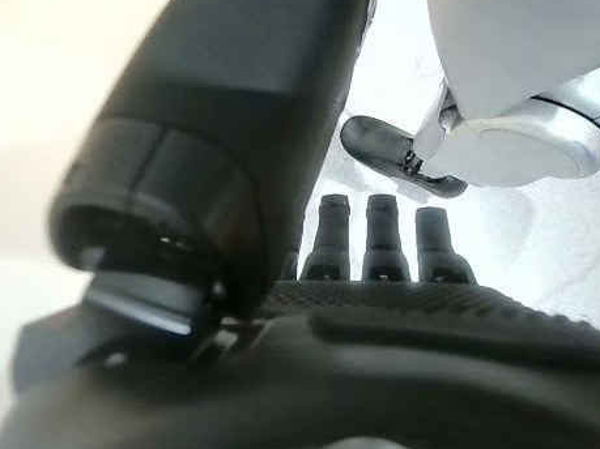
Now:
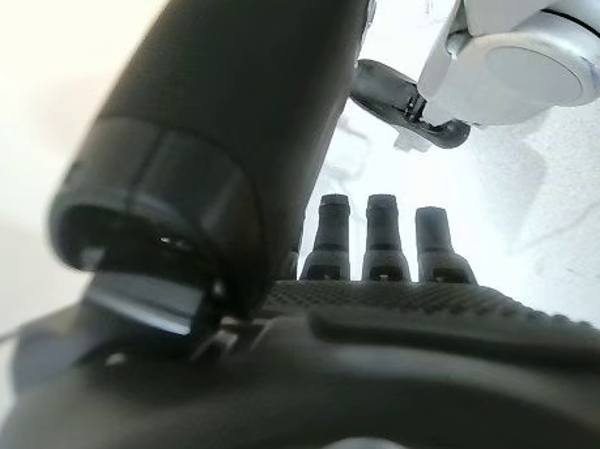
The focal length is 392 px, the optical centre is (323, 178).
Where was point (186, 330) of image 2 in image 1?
on the gripper
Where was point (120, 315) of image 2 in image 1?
on the gripper
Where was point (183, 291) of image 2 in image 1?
on the gripper
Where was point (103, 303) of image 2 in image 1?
on the gripper
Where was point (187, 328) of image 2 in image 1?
on the gripper
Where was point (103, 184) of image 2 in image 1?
on the gripper
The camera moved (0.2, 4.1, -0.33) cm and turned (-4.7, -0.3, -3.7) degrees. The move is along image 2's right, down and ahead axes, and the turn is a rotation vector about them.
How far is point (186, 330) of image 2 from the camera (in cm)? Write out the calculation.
Same point in image 1: it moves with the camera, so can't triangulate
Estimated depth ≈ 5.6 cm
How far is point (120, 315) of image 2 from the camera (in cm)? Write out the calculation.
Same point in image 1: it moves with the camera, so can't triangulate
Estimated depth ≈ 5.6 cm
